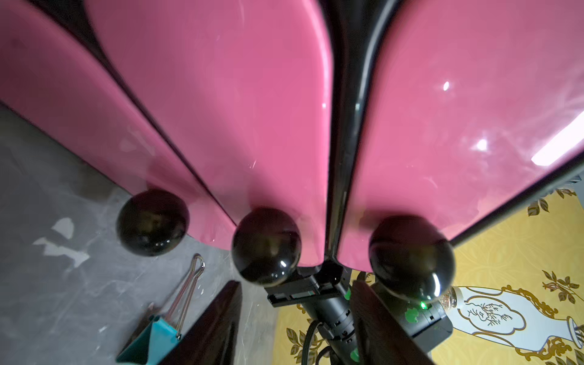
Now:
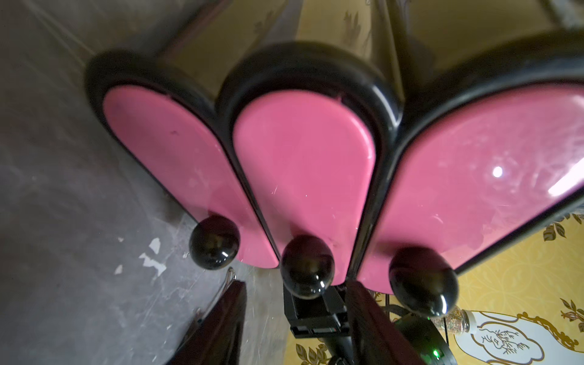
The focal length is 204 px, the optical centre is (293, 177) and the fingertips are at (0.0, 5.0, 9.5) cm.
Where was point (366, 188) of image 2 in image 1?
[328, 128]
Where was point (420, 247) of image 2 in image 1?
[407, 215]
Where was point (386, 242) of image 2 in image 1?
[365, 211]
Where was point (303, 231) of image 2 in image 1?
[262, 202]
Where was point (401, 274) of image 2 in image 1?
[385, 250]
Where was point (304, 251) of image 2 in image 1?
[259, 227]
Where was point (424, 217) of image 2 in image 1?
[409, 174]
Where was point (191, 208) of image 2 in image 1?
[123, 180]
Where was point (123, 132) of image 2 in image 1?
out of view
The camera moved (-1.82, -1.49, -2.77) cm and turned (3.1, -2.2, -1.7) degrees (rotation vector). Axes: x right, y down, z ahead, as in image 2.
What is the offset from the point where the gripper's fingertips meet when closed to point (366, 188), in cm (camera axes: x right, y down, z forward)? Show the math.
Same point in image 1: (328, 128)
Lens distortion: small
Without the rotation = (328, 128) rotated by (-3.1, 2.2, 1.7) degrees = (337, 140)
Disparity in y = 140 - 188 = -48 px
Pixels from centre = 140 - 177 = -37 px
Depth = (focal length · move down - pixels from centre · move ahead) / disparity = (204 · (-1.49) - (-37) · (-2.77)) / (-48) = (-303.96 - 102.49) / (-48) = -406.45 / (-48) = 8.5 cm
Right of the camera = (x - centre x) · depth / focal length = (366 - 293) · 8.5 / 204 = 3.0 cm
Down from the camera = (y - centre y) · depth / focal length = (188 - 177) · 8.5 / 204 = 0.5 cm
From the fingertips = (right, down, depth) - fingertips = (3.0, 0.5, 8.5) - (0.0, 5.0, 9.5) = (3.0, -4.5, -1.0) cm
Between the fingers? no
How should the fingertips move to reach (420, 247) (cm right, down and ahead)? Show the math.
Same point in image 1: (407, 215)
Lens distortion: small, but non-square pixels can throw off triangulation
Estimated depth ≈ 10.0 cm
Right of the camera ≈ 6.2 cm
Down from the camera ≈ 3.2 cm
From the fingertips = (right, down, depth) - fingertips = (6.2, 3.2, 10.0) - (0.0, 5.0, 9.5) = (6.2, -1.8, 0.5) cm
Between the fingers? no
